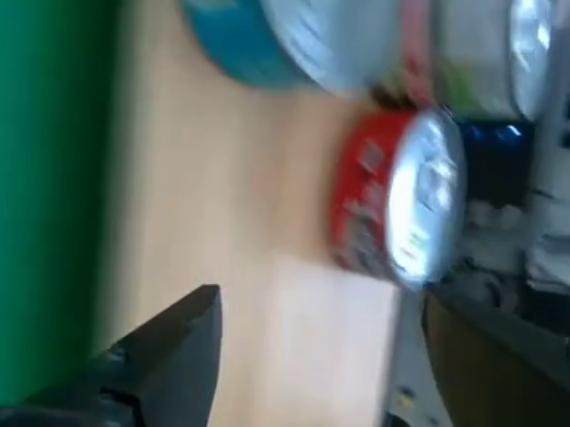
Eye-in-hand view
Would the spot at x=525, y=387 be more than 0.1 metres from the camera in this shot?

No

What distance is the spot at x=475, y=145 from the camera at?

Approximately 2.561 metres

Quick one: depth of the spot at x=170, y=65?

Approximately 0.147 metres

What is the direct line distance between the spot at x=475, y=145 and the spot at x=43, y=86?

Approximately 2.653 metres

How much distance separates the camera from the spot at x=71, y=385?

Approximately 0.061 metres

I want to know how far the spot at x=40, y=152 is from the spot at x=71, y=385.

Approximately 0.124 metres

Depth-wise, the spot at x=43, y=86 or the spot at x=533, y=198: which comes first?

The spot at x=43, y=86

